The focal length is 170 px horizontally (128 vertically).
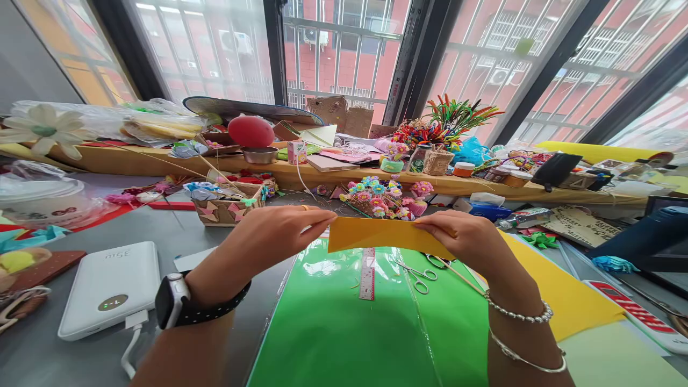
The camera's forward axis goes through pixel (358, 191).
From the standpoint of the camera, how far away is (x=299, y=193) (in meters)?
0.579

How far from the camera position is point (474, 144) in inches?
27.64

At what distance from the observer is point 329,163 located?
0.546m

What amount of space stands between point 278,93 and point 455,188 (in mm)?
1078

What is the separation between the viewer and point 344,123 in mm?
1021

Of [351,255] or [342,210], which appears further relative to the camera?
[342,210]

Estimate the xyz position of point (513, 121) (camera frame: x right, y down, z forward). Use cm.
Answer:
(92.4, -55.4, 101.6)

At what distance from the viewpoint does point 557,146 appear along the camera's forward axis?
1108 millimetres

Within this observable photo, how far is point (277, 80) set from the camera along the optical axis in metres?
0.877

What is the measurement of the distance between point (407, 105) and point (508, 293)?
3.679 feet

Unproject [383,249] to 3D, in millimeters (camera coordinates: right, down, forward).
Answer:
(54, 175, 380)

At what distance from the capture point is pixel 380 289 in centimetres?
29.1

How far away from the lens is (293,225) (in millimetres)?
148

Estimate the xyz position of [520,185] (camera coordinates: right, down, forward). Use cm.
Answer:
(53.7, -2.2, 56.6)

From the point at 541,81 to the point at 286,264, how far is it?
1555mm

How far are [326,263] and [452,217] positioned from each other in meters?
0.266

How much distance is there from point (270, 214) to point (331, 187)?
48.6 centimetres

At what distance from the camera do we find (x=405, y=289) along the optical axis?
0.976 feet

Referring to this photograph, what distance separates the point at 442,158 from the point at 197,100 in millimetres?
1001
